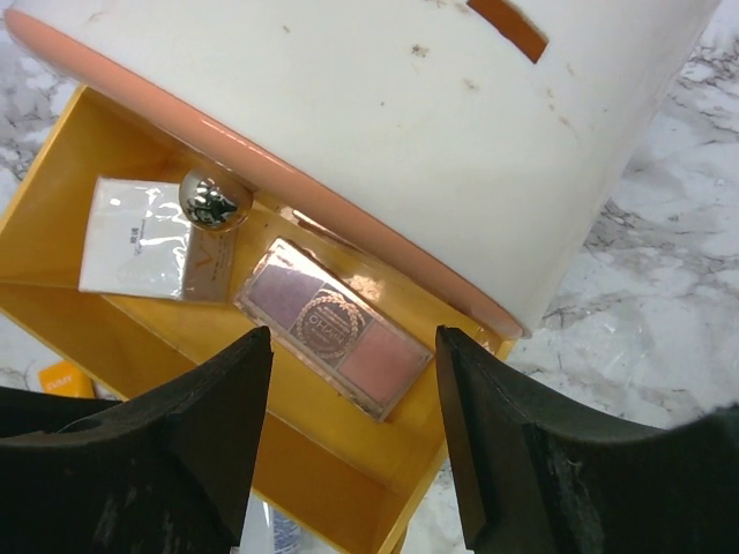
Would moving the gripper left in the camera's view bring it closer to the white compact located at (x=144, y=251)?
Yes
If one person said the pink palette is left of the white compact and another said the white compact is left of the pink palette, which claim would be wrong, the second claim or the first claim?
The first claim
